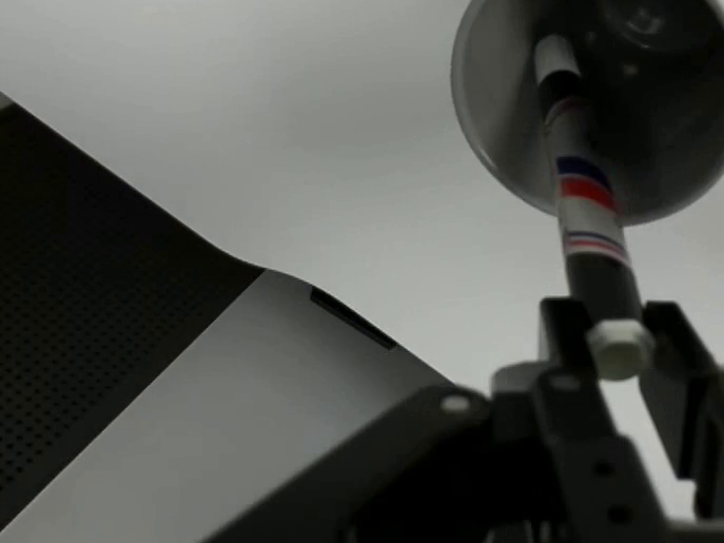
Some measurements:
Q1. I'd like to know the distance between the point at column 535, row 284 and the marker at column 590, row 212. Answer in cm. Just the number.
A1. 25.5

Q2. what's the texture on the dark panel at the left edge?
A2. It's covered in a regular grid of small dots or holes.

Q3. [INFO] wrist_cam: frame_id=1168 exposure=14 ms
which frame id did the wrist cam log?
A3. The wrist cam logged frame id 1168.

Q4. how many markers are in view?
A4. There is one marker.

Q5. Which is nearest the camera out of the point at column 535, row 284 and the marker at column 590, row 212?
A5. marker at column 590, row 212

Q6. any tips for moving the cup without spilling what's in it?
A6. Keep it upright and move slowly.

Q7. Estimate depth: the point at column 265, row 249. Answer in cm. Just the number.
A7. 51.6

